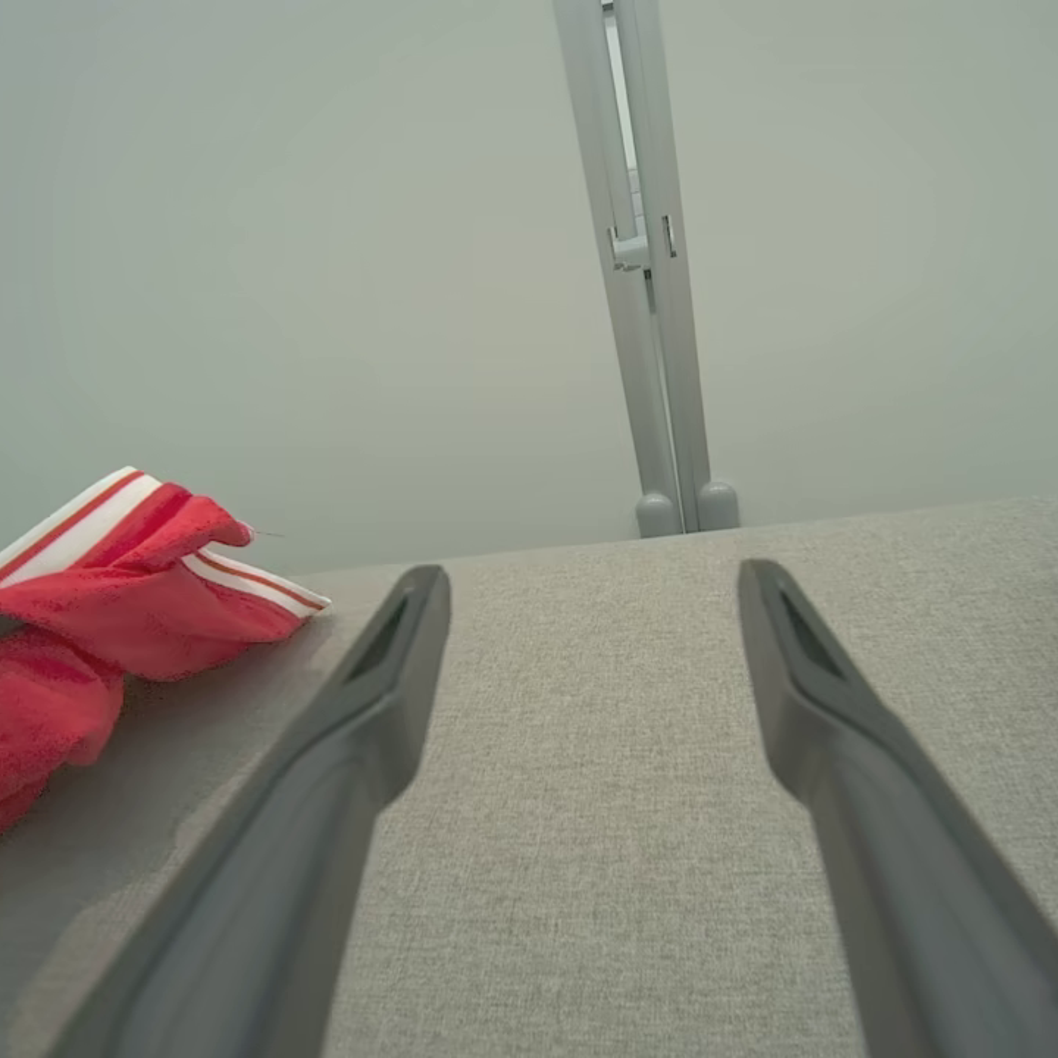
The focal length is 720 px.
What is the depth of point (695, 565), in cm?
40.8
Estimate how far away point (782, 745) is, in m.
0.088
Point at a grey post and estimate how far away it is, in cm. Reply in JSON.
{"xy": [667, 296], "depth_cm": 66.2}
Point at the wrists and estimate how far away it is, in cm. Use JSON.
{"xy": [332, 794], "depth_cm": 7.2}
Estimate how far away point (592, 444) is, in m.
0.738
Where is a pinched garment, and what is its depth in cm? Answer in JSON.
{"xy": [25, 645], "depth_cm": 25.4}
